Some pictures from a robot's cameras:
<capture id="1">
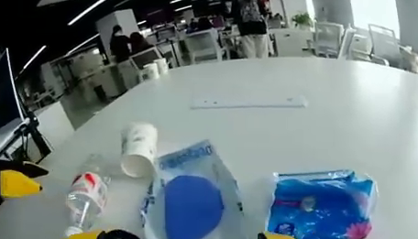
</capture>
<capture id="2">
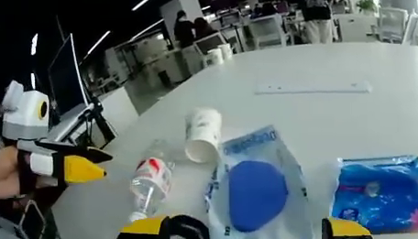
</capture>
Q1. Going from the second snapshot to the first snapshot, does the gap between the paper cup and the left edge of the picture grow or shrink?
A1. shrink

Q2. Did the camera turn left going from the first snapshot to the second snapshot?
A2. yes

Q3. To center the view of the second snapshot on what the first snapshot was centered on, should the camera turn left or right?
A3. right

